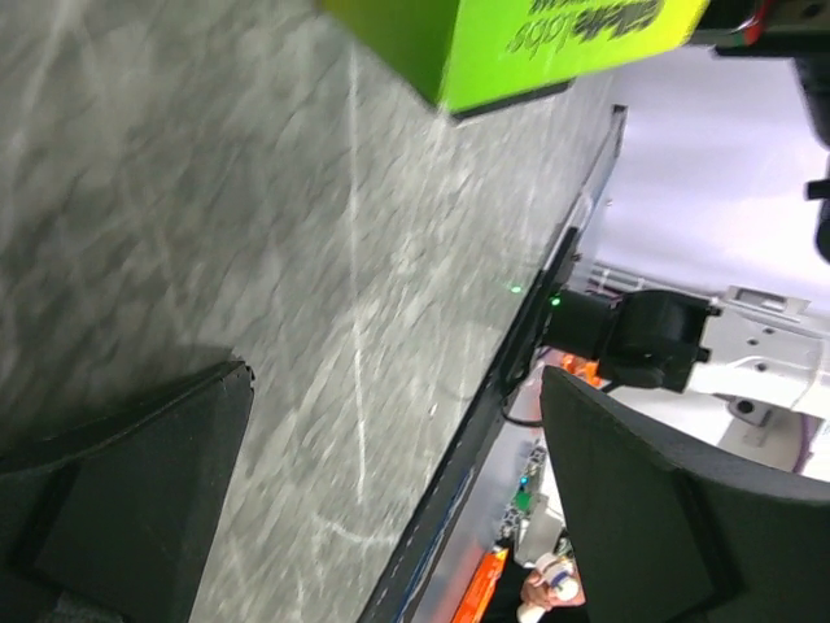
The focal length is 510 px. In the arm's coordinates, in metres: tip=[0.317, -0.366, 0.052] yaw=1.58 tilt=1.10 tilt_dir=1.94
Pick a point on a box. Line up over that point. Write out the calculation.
Box: at (476, 57)
Going straight down, the gripper lands at: (286, 335)
Offset right in the picture ≈ 0.009 m
Offset up in the picture ≈ 0.084 m
Picture right, in the arm's axes = (cos(yaw), sin(yaw)) = (cos(1.58), sin(1.58)) = (-0.009, 1.000)
Picture up, in the arm's axes = (-sin(yaw), cos(yaw)) = (-1.000, -0.009)
Move = offset right × picture right + offset up × picture up = 0.009 × (-0.009, 1.000) + 0.084 × (-1.000, -0.009) = (-0.084, 0.008) m
Goal = tip + move = (0.317, -0.366) + (-0.084, 0.008) = (0.233, -0.358) m
Length of the move = √((-0.084)² + 0.008²) = 0.084 m
Lined up before the move (within 0.02 m)? 0.084 ≥ 0.02, so no
